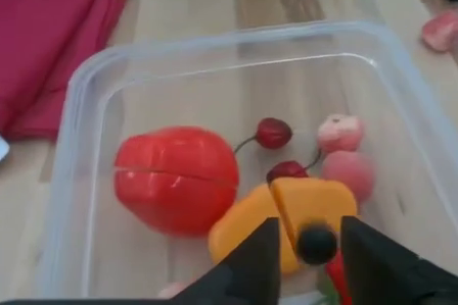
how far the tupperware near [296, 72] from gripper fingers
Measure in inches.
7.1 in
Move the jaws to point at the red tomato near [177, 174]: how far each way, in inches?
2.2 in to the left / 0.1 in up
Quick one: lateral offset from the jaws to the pink fruit near [347, 166], in inches?
1.0 in to the right
